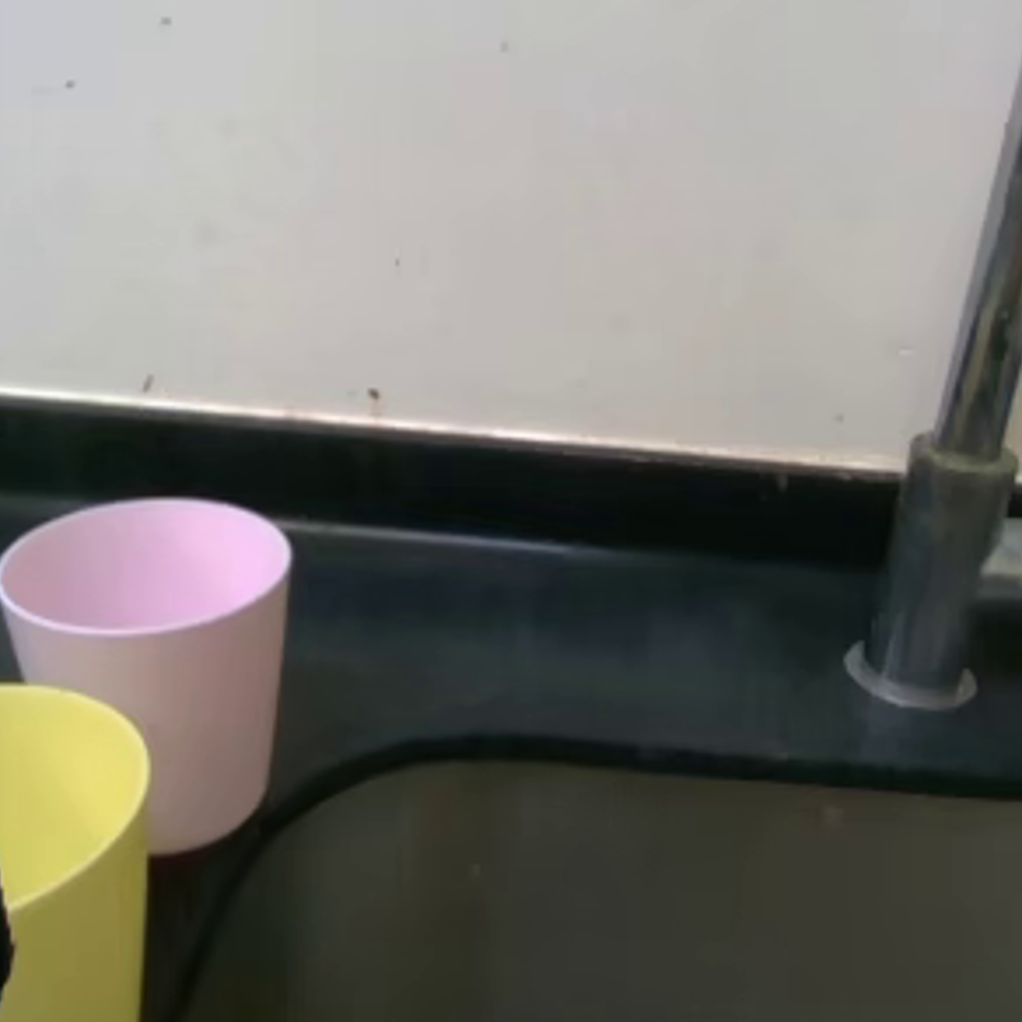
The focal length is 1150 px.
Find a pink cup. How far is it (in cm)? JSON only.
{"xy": [148, 582], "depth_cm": 33.6}
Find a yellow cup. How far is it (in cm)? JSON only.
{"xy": [8, 764], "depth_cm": 26.1}
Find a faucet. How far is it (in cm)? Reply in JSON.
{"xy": [971, 554], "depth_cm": 40.2}
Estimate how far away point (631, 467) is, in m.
0.488
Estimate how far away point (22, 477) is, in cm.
50.4
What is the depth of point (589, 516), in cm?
49.8
